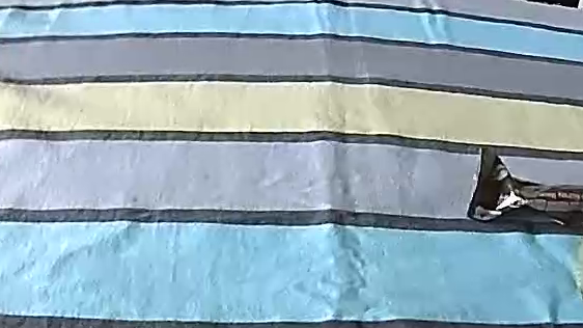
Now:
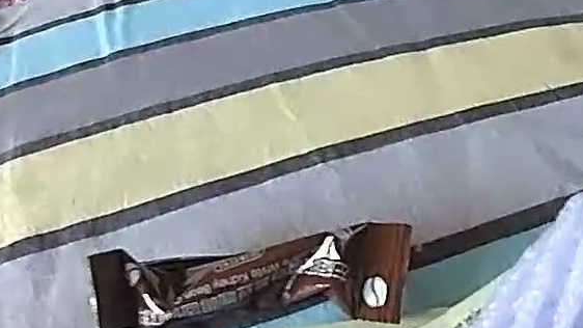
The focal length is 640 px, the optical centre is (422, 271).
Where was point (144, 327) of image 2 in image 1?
[499, 208]
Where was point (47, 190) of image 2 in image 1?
[401, 112]
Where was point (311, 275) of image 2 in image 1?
out of view
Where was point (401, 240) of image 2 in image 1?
out of view
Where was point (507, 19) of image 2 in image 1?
out of view
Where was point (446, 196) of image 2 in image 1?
out of view
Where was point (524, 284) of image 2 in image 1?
out of view
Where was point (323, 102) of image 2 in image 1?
out of view
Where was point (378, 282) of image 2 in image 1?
out of view
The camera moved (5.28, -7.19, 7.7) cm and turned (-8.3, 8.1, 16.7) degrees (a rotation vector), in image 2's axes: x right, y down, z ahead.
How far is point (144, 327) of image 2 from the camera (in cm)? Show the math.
Same point in image 1: (499, 208)
Lens distortion: too large to triangulate
Estimated depth: about 14.7 cm
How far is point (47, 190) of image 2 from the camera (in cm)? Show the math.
Same point in image 1: (401, 112)
Lens distortion: too large to triangulate
Estimated depth: about 18.6 cm
